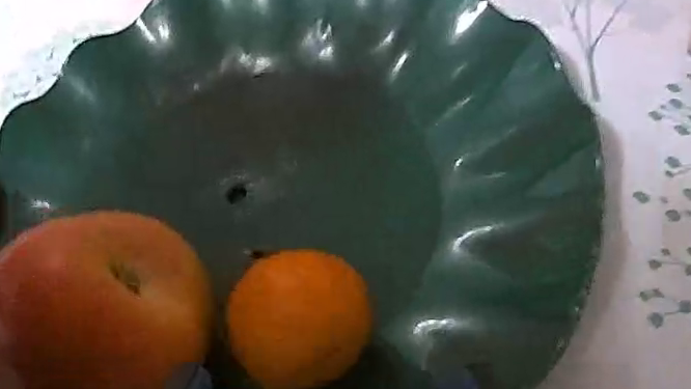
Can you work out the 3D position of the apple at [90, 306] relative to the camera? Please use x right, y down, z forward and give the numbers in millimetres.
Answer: [-58, 23, 144]
